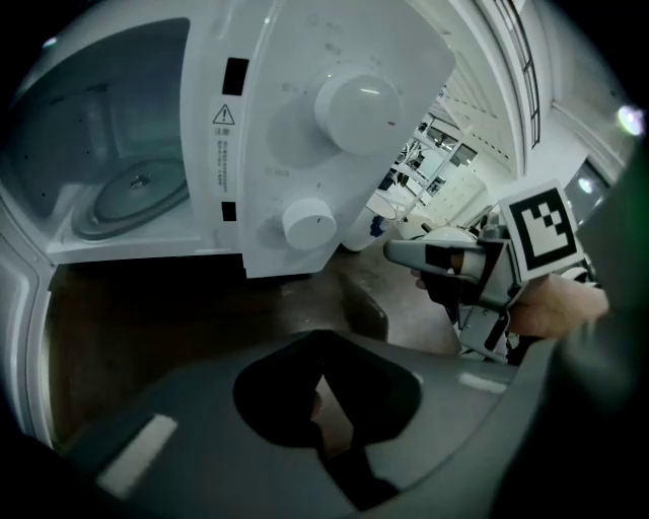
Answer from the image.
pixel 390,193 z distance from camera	187.1 centimeters
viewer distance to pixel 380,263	28.0 centimeters
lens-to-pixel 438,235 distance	50.8 centimeters
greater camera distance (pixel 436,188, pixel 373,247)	pixel 436,188
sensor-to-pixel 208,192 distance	10.0 centimeters
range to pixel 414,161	164.2 centimeters
